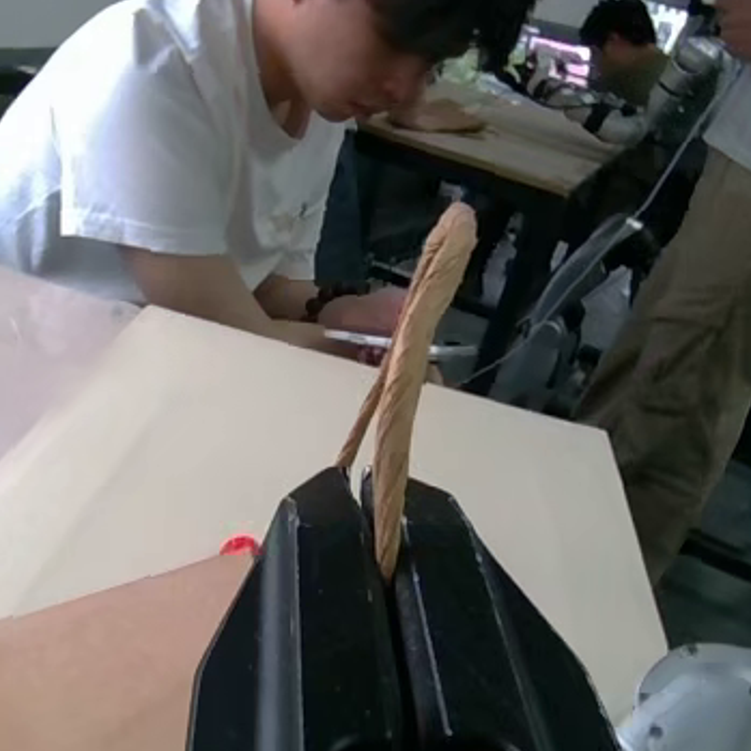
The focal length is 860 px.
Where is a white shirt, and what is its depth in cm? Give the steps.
Position in the image: (143, 140)
Edges: (120, 5), (166, 253)
Apparent span = √((166 - 120)² + (253 - 5)²) = 252 px
Actual span ≈ 23.2 cm
Distance = focal length · actual span / apparent span = 860 · 23.2 / 252 = 79.2 cm
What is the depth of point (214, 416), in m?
0.570
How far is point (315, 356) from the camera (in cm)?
70.1
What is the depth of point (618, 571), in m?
0.479
